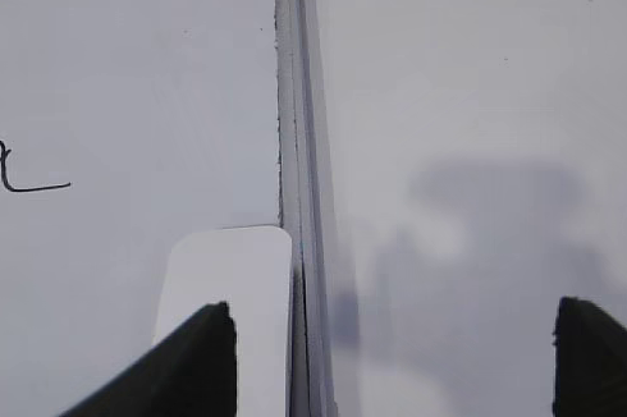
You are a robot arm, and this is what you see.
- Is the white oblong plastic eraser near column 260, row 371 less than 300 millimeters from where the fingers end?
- yes
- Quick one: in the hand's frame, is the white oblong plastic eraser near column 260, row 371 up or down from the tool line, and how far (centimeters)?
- down by 10.1 centimeters
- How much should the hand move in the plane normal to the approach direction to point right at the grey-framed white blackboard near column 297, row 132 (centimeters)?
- left by 5.6 centimeters, down by 4.8 centimeters
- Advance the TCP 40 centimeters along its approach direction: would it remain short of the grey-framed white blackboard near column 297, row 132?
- no
